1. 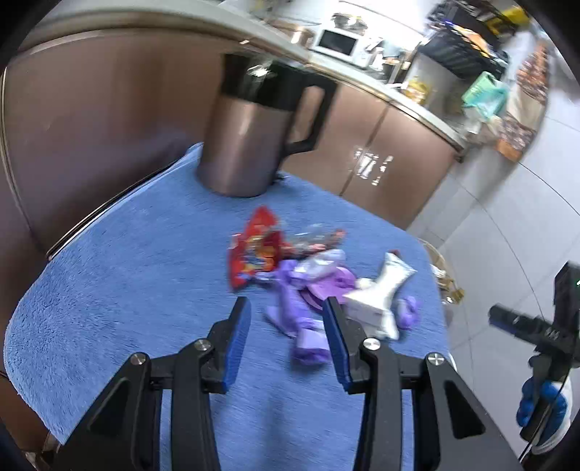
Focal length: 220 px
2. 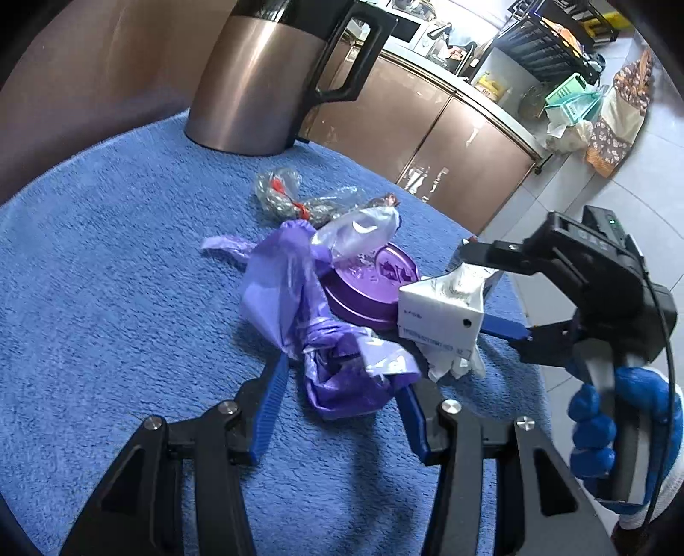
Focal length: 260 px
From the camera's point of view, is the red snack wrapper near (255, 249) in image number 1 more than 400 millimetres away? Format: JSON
{"answer": false}
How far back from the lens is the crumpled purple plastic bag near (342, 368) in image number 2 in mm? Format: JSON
{"answer_mm": 112}
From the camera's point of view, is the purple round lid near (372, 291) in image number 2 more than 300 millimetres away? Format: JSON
{"answer": false}
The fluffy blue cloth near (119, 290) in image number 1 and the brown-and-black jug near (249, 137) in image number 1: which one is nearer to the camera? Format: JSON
{"answer": "fluffy blue cloth"}
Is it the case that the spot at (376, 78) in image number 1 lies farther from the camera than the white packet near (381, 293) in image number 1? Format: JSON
{"answer": true}
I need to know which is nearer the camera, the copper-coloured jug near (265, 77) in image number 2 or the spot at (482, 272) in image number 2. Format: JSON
{"answer": "spot at (482, 272) in image number 2"}
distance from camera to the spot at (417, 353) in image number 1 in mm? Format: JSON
{"answer_mm": 254}
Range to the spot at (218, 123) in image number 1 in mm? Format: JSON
{"answer_mm": 292}
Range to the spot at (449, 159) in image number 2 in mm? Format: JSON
{"answer_mm": 920}
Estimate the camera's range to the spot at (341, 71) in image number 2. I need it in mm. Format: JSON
{"answer_mm": 792}
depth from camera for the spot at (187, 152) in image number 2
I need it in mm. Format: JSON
{"answer_mm": 219}
